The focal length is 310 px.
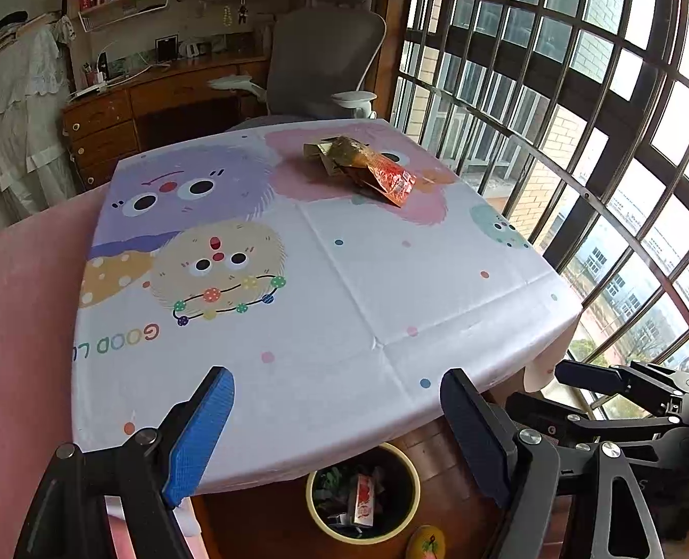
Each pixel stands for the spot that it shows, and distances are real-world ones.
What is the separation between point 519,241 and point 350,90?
2.986ft

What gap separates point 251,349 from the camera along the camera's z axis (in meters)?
0.30

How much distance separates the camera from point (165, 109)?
1.12 meters

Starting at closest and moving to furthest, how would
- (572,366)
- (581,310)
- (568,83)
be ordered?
1. (572,366)
2. (581,310)
3. (568,83)

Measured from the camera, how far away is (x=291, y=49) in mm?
1014

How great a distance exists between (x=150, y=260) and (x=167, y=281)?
0.05 meters

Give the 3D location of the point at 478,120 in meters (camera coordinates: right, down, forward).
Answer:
(0.422, -0.500, 0.827)

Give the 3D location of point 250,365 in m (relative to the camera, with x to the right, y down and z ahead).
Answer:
(-0.091, 0.084, 0.287)

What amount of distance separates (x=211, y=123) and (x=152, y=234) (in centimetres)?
117.5

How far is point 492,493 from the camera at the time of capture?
0.207ft

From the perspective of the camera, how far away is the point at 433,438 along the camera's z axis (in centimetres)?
86.9

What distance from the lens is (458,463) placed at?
2.686 ft

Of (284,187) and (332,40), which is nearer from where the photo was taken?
(284,187)

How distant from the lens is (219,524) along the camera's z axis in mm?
621

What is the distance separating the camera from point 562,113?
56.7 cm

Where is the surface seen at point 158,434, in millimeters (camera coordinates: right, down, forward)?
(-52, 43, 68)

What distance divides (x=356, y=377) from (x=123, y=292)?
303 mm

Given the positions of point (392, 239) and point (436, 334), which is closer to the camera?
point (436, 334)

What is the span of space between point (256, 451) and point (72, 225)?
79.9cm

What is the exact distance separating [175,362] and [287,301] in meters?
0.14

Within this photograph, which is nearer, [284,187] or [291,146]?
[284,187]

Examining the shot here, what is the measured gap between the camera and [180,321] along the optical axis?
31.0 cm

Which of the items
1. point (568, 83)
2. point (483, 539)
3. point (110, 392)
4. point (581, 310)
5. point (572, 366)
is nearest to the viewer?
point (572, 366)
